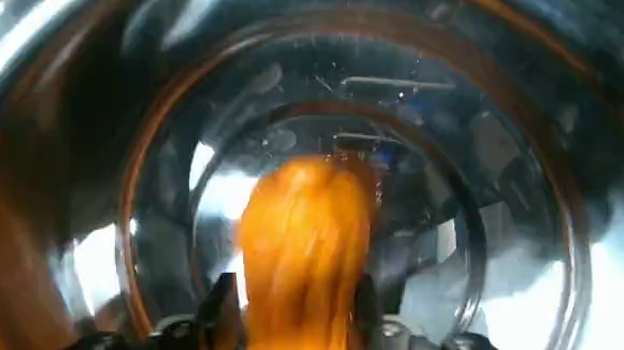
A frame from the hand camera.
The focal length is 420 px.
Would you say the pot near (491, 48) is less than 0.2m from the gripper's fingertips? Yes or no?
yes
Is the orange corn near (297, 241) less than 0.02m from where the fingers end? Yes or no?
no
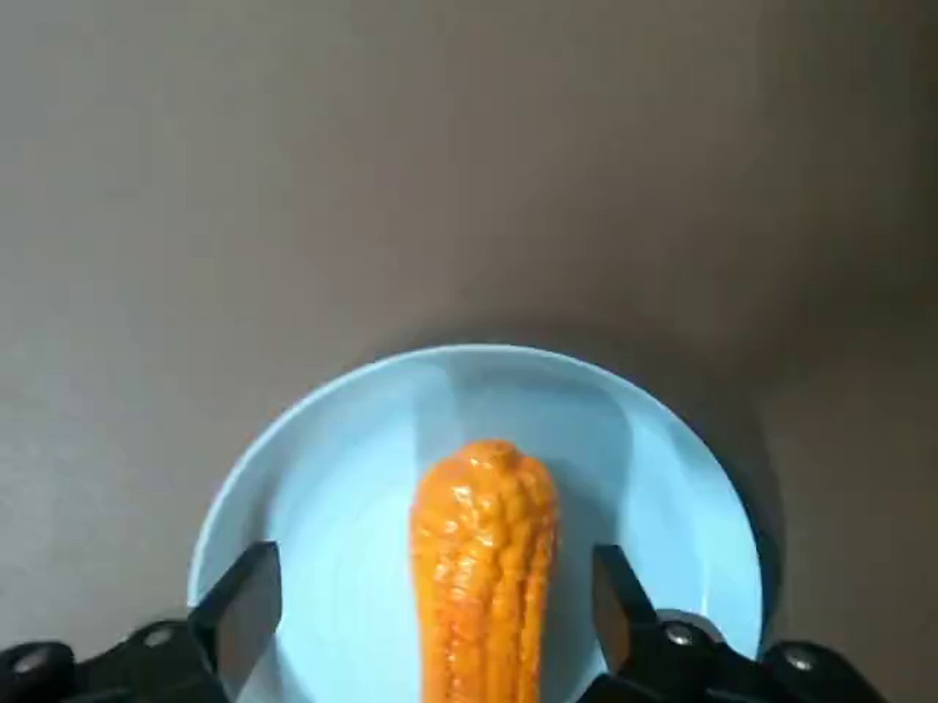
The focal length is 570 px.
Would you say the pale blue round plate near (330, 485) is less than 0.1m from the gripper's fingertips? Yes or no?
yes
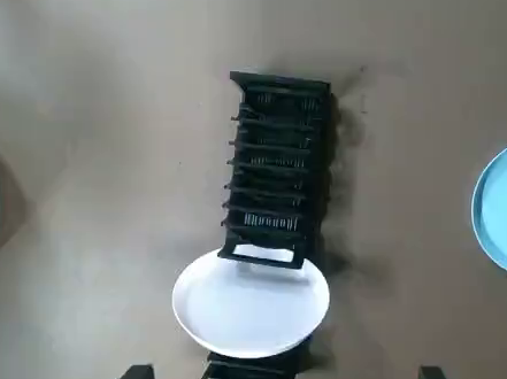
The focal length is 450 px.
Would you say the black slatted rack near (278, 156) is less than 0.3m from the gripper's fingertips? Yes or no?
no
